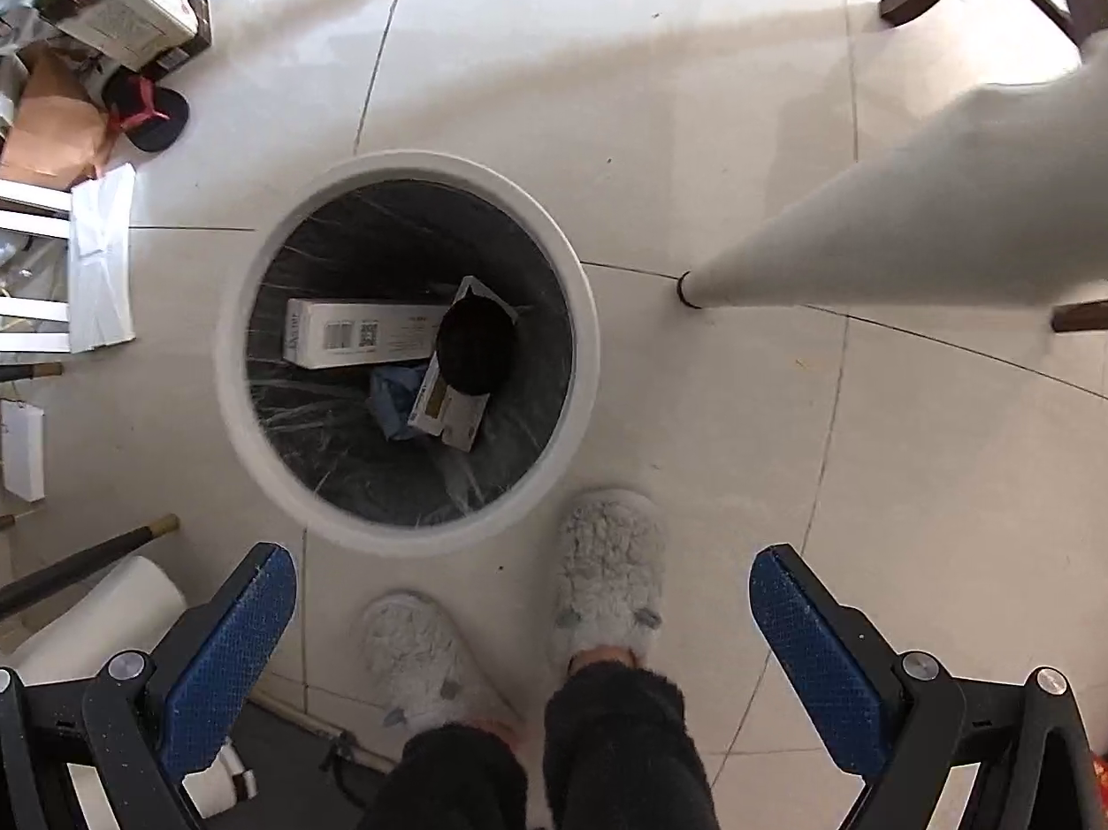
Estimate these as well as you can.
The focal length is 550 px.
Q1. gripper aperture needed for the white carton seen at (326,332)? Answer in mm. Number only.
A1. 48

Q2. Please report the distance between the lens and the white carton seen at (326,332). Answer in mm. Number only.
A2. 372

